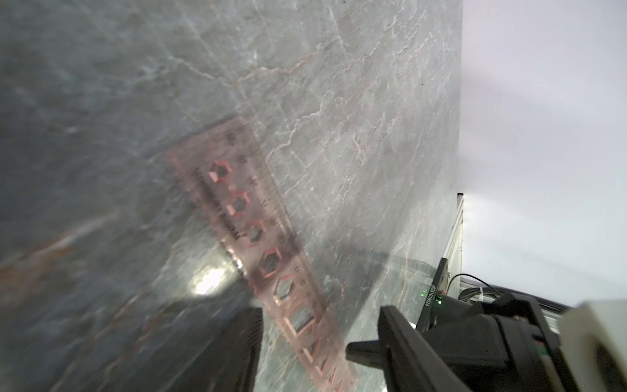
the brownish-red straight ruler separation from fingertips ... 2.8 inches
